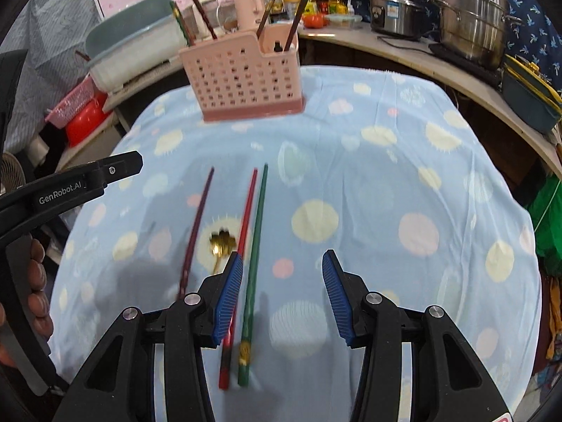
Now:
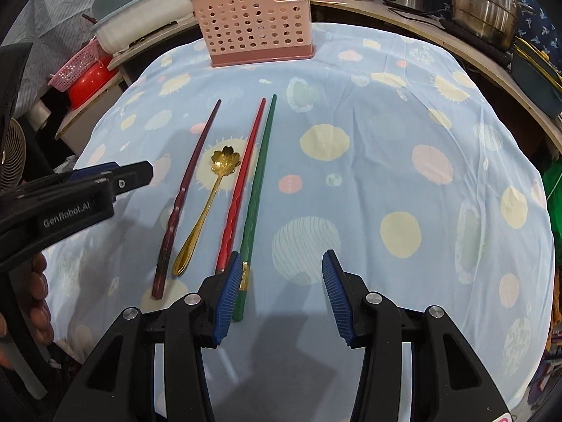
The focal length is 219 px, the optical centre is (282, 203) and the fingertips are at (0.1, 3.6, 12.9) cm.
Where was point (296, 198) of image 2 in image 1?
[289, 283]
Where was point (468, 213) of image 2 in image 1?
[450, 280]
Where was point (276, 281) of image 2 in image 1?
[273, 359]
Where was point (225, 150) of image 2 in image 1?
[222, 234]
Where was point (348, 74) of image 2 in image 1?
[339, 135]
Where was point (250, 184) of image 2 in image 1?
[247, 268]
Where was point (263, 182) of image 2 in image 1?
[258, 266]
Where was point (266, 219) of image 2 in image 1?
[263, 304]
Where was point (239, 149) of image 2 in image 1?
[234, 231]
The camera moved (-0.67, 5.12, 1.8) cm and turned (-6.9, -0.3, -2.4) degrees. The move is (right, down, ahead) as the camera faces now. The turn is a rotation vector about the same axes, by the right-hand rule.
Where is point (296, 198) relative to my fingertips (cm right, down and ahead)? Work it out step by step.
Match in image 1: (289, 283)
Lens distortion: too large to triangulate
Depth ≈ 16.9 cm
Right of the camera = (x - centre x) * depth / focal length = (296 - 282) * 16.9 / 219 = 1.1 cm
Down from the camera = (y - centre y) * depth / focal length = (198 - 203) * 16.9 / 219 = -0.4 cm
Offset = (right, down, depth) - fingertips = (1.1, -0.4, 16.9) - (0.1, 3.6, 12.9) = (1.0, -4.0, 4.0) cm
Would the fingertips close on that exact spot? no
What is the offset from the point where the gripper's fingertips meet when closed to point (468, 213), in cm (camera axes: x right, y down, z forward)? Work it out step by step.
Match in image 1: (450, 280)
Lens distortion: too large to triangulate
Depth ≈ 13.8 cm
Right of the camera ≈ 16.2 cm
Down from the camera ≈ 0.8 cm
Offset = (right, down, depth) - fingertips = (16.2, 0.8, 13.8) - (0.1, 3.6, 12.9) = (16.1, -2.8, 0.9) cm
Would the fingertips close on that exact spot? no
